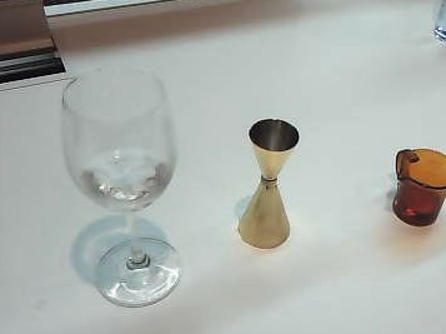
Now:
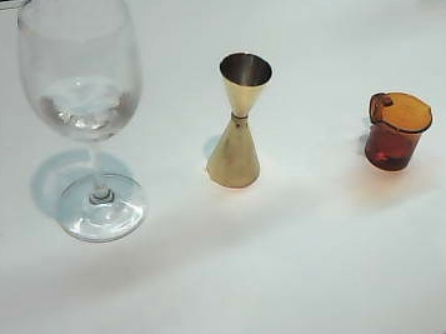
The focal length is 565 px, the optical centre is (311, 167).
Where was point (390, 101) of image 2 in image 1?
[416, 158]
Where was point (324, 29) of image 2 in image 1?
[348, 87]
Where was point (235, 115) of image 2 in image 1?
[264, 178]
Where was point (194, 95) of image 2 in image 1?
[225, 158]
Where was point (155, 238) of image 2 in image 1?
[190, 301]
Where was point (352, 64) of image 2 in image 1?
[378, 120]
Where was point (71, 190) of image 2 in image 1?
[109, 256]
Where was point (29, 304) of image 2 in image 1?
out of view
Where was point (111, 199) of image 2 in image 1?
[147, 264]
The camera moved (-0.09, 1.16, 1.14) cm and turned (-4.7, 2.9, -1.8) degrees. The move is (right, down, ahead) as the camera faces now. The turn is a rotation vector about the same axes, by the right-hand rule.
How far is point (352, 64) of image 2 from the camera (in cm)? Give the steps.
In image 1: (378, 120)
Lens distortion: small
Without the rotation = (378, 120) rotated by (4.7, -2.9, 1.8) degrees = (352, 75)
Shift in y = 75 − 64 = 11 px
Pixels from centre = 75 − 167 = -92 px
Depth = (focal length × move down − pixels from centre × move ahead) ÷ shift = (565 × 1.16 − (-92) × 1.14) ÷ 11 = (655.4 − (-104.88)) ÷ 11 = 760.28 ÷ 11 = 69.1 cm
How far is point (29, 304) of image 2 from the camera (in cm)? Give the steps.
In image 1: out of view, so can't triangulate
Estimated depth ≈ 43.5 cm
